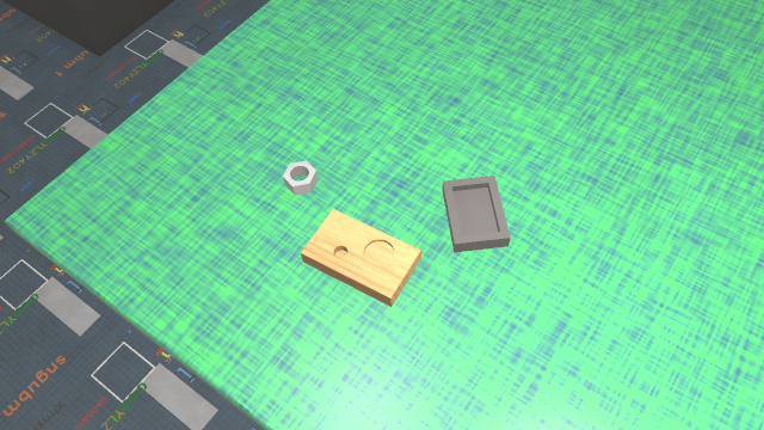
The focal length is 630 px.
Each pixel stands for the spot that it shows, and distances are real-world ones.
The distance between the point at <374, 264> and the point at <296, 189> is 12.9 centimetres.
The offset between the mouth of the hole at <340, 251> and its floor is 0.9 centimetres.
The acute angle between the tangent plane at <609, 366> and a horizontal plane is 0 deg.
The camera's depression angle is 56 deg.
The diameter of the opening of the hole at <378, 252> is 3.0 centimetres.
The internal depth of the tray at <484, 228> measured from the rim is 0.8 centimetres.
